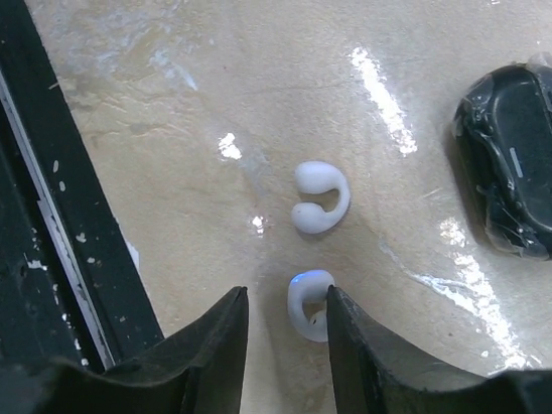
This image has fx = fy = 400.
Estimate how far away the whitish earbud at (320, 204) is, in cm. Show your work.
True span ~ 2.7 cm
Edges: (319, 233), (324, 162)
Apparent span = sqrt((324 - 319)**2 + (233 - 162)**2) = 71 px
Distance from the camera = focal length * true span / apparent span = 400 * 2.7 / 71 = 15.2 cm
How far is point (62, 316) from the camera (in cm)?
18.6
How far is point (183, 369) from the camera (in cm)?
7.2
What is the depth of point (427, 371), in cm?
7.1
